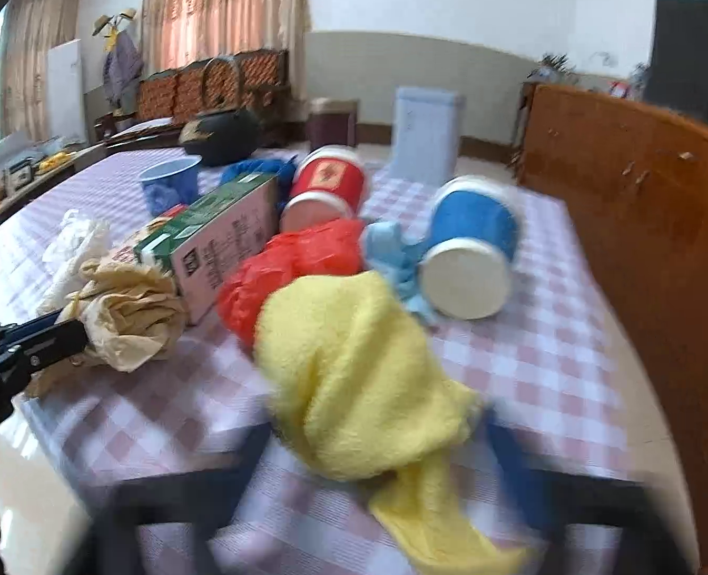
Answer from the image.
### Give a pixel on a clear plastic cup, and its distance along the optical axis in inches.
I don't see the clear plastic cup anywhere in the frame.

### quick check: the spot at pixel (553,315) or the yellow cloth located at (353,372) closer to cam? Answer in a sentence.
Of the spot at pixel (553,315) and the yellow cloth located at (353,372), the shallower in depth is the yellow cloth located at (353,372).

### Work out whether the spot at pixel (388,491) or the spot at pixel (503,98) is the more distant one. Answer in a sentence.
Comparing the spot at pixel (388,491) with the spot at pixel (503,98), the object at greater depth is the spot at pixel (503,98).

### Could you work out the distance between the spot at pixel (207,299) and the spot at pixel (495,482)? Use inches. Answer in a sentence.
A straight line from the spot at pixel (207,299) to the spot at pixel (495,482) would be 7.5 inches long.

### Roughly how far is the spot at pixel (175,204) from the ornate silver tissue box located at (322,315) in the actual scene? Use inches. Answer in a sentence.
I don't see any ornate silver tissue box in this image.

